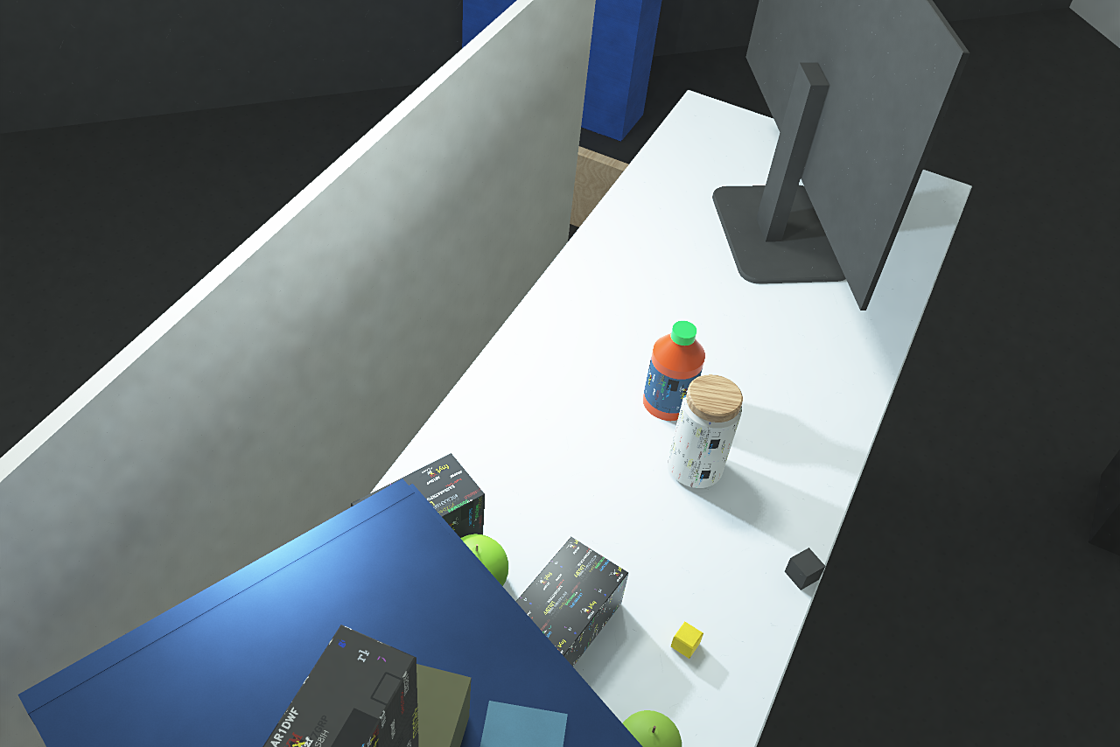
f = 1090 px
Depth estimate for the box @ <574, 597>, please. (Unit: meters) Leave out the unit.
1.12

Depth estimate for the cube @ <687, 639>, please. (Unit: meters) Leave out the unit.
1.15

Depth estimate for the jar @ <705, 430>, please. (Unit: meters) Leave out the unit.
1.23

